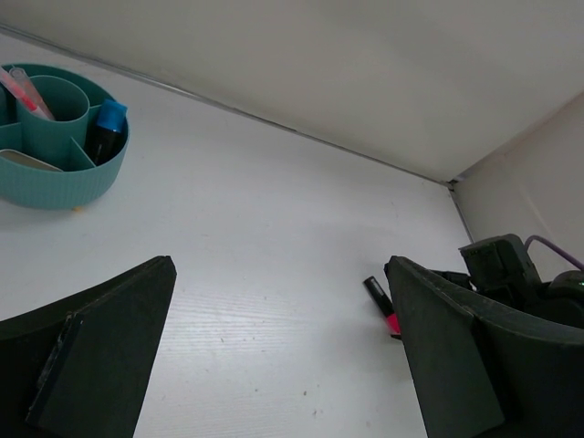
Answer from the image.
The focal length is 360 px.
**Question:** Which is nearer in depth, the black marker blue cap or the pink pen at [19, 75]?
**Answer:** The pink pen.

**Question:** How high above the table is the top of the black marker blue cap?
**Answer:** 4.1 inches.

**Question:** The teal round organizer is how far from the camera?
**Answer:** 14.9 inches.

